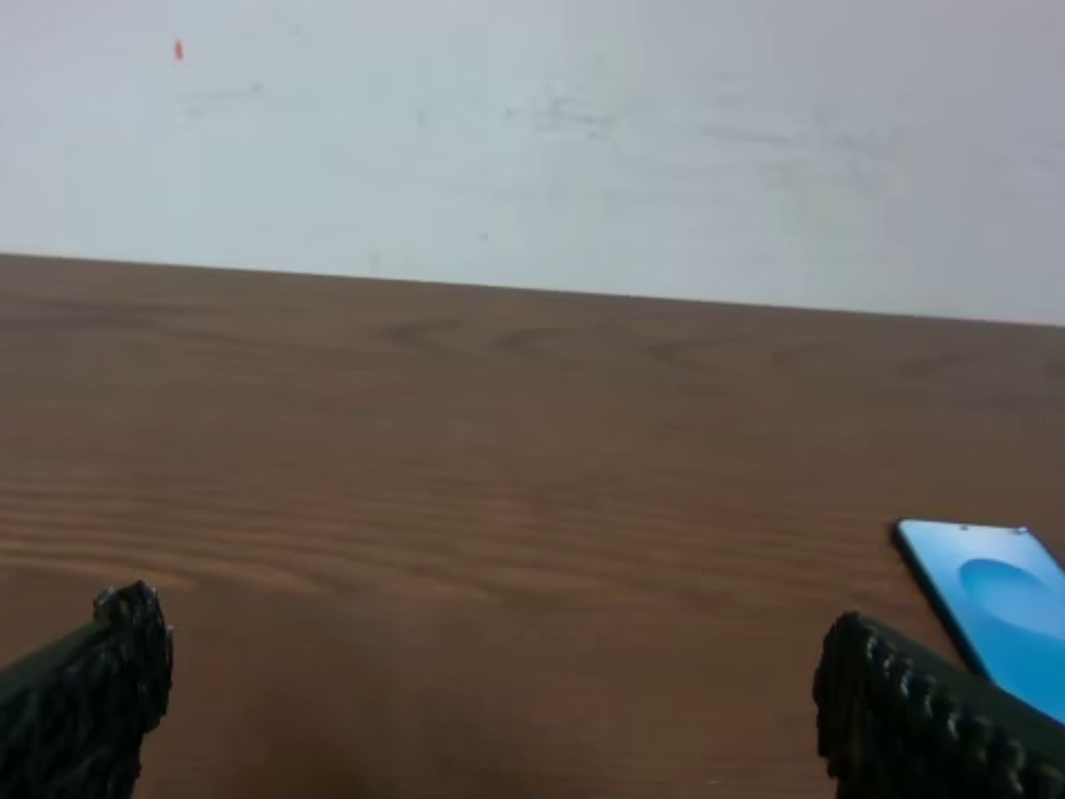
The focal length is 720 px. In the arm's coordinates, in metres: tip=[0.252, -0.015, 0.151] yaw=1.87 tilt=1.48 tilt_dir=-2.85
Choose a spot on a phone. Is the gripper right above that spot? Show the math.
Phone: pixel (1037, 640)
Going straight down, the gripper lands: below the image
Gap right in the image ≈ 0.258 m
Gap up in the image ≈ 0.152 m
Image right, in the arm's axes = (cos(yaw), sin(yaw)) = (cos(1.87), sin(1.87)) = (-0.295, 0.956)
Image up, in the arm's axes = (-sin(yaw), cos(yaw)) = (-0.956, -0.295)
Move = gap right * image right + gap up * image up = 0.258 * (-0.295, 0.956) + 0.152 * (-0.956, -0.295) = (-0.221, 0.202) m
New position = tip + move = (0.252, -0.015) + (-0.221, 0.202) = (0.031, 0.187) m
Distance to move = sqrt((-0.221)^2 + 0.202^2) = 0.299 m
Lined up (within 0.02 m)? 0.299 >= 0.02, so no
